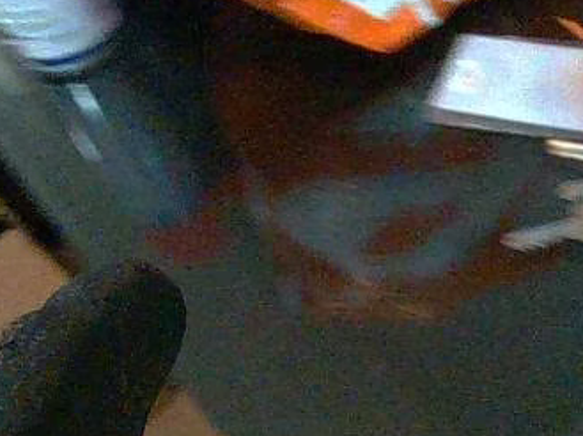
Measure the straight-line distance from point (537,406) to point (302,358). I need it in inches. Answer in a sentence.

A string stretched from point (537,406) to point (302,358) would measure 3.3 inches.

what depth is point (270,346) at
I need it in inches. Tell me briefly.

The distance from the camera to point (270,346) is 10.5 inches.

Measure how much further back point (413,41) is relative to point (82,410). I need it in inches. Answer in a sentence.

Subtracting the depth of point (82,410) from that of point (413,41) gives 10.7 inches.

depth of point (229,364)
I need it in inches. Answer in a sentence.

Seen from the camera, point (229,364) lies at a depth of 10.5 inches.

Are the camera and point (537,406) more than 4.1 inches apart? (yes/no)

yes

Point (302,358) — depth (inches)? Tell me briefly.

Looking through the camera, point (302,358) is about 10.3 inches away.

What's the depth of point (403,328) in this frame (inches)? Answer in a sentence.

The distance from the camera to point (403,328) comes out to 10.1 inches.

